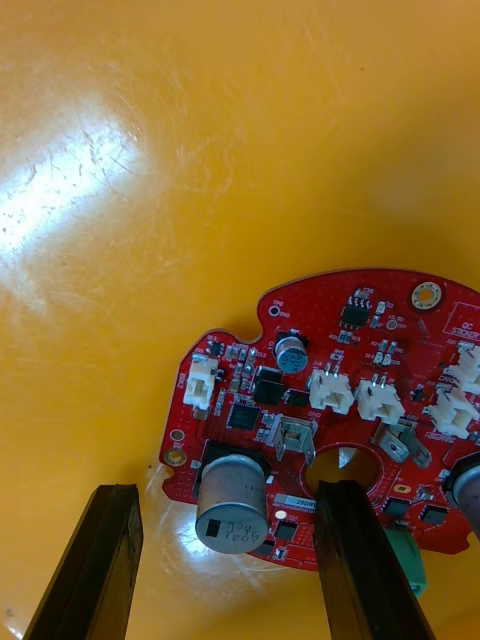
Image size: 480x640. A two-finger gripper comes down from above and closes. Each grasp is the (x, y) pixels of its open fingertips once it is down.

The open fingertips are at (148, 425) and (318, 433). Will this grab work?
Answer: No

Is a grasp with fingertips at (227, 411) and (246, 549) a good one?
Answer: Yes

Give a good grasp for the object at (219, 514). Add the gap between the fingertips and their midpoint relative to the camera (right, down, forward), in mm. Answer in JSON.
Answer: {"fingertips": [[154, 486], [312, 487]], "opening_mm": 38, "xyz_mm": [1, 42, 94]}

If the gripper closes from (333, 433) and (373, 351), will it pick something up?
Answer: Yes

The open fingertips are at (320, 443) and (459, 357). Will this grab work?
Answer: No

